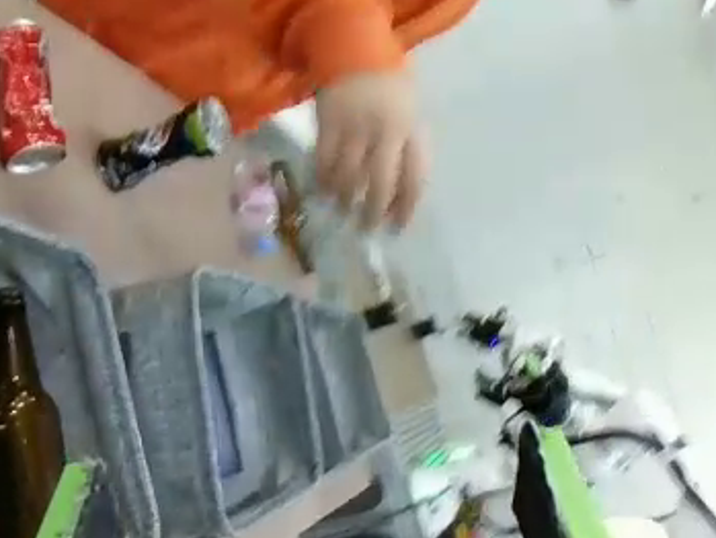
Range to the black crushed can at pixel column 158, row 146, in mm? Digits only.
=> 690
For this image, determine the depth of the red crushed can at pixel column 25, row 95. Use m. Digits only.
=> 0.547
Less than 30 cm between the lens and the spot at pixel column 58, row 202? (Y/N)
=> N
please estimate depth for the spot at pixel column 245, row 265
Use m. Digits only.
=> 1.017
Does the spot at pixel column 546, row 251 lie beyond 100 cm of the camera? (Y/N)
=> Y
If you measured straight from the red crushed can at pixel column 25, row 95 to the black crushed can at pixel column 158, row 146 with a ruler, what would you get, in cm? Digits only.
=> 16.3
